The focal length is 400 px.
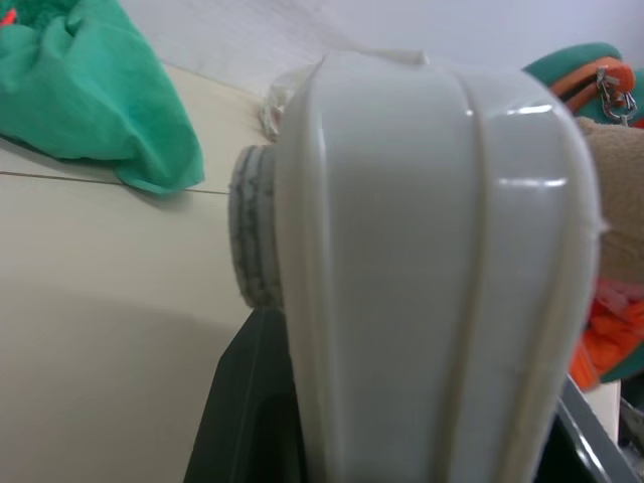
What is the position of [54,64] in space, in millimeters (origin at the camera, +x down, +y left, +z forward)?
(-124, 185, 271)

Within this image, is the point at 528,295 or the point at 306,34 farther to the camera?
the point at 306,34

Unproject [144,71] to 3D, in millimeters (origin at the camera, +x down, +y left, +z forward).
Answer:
(-143, 148, 327)

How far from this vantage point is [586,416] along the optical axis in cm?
6.2

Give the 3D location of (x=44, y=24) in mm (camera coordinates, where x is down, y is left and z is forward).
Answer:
(-173, 220, 310)

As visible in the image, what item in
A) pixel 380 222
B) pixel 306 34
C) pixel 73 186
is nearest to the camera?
pixel 380 222

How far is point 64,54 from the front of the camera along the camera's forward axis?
278 mm

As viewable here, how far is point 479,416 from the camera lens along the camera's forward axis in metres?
0.055

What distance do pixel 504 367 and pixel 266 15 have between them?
729 mm

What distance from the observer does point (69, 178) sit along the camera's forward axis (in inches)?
10.25

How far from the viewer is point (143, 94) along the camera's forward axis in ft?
1.051

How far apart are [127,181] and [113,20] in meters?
0.151

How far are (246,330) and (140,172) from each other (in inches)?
10.82

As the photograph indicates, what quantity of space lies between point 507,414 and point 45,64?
13.33 inches

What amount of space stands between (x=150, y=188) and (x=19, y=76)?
0.372 feet

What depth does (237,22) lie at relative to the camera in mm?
637

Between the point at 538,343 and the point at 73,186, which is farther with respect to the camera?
the point at 73,186

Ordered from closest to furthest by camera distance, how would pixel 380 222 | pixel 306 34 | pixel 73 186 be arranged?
pixel 380 222 → pixel 73 186 → pixel 306 34

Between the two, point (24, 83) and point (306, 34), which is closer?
point (24, 83)

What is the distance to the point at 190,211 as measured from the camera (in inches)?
11.88

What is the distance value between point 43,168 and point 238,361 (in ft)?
0.857

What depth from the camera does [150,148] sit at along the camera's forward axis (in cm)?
30.7

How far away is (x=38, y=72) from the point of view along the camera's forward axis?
0.269 metres
